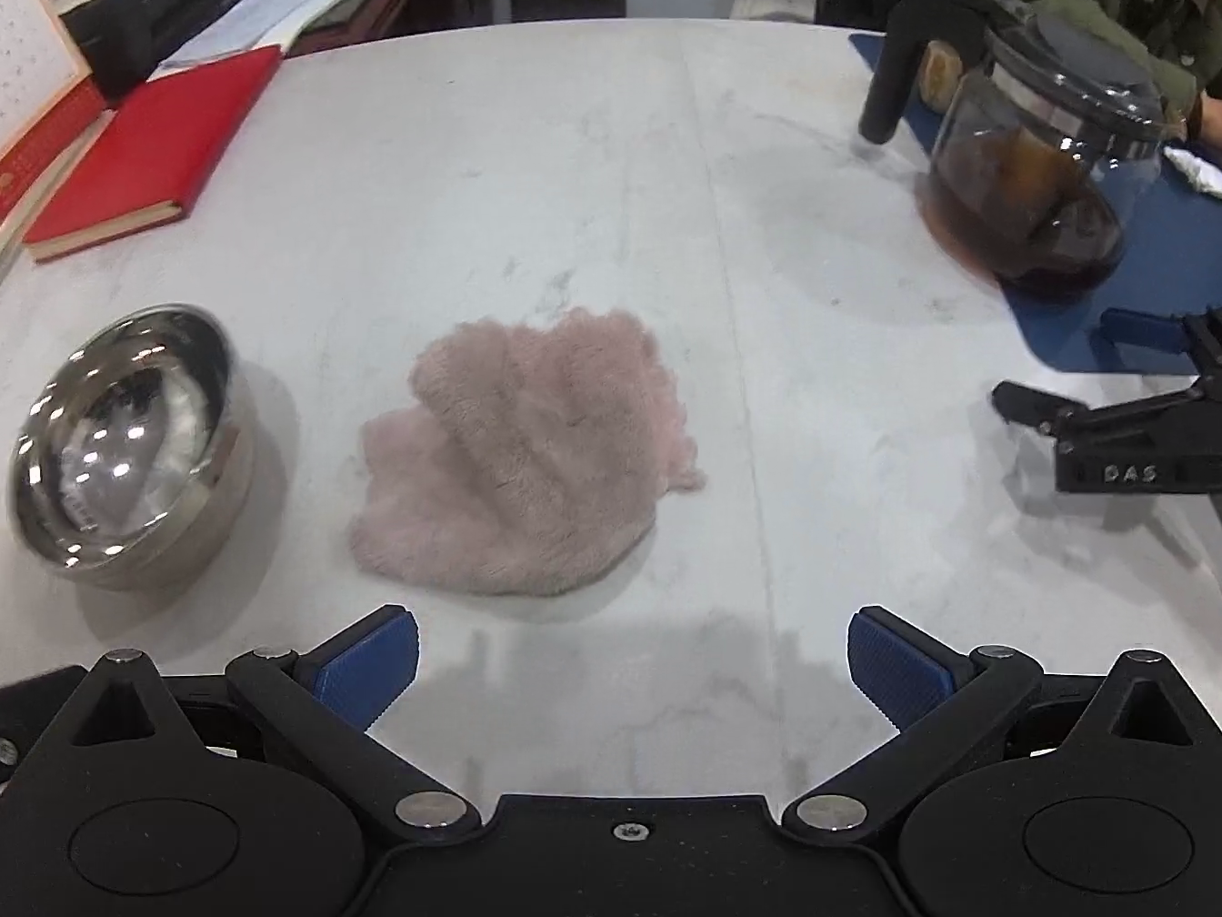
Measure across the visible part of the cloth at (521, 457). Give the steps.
Actual size ≈ 13.6 cm
Edges: (371, 474), (690, 438)
Size in pixels = √((690 − 371)² + (474 − 438)²) = 321 px
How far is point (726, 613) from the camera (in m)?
0.248
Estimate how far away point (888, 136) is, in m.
0.379
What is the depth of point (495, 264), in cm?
34.7
